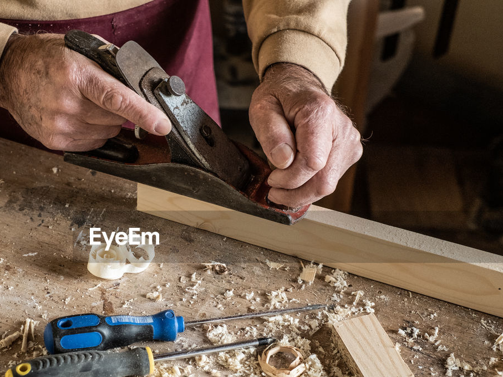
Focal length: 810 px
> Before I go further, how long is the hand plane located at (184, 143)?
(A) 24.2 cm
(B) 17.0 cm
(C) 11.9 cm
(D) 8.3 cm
(A) 24.2 cm
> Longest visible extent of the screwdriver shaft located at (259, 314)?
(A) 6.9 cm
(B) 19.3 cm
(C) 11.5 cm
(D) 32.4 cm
(C) 11.5 cm
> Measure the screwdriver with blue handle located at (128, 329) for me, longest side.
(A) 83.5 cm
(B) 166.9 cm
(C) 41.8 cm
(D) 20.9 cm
(D) 20.9 cm
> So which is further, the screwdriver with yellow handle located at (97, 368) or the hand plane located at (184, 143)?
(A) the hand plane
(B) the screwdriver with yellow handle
(A) the hand plane
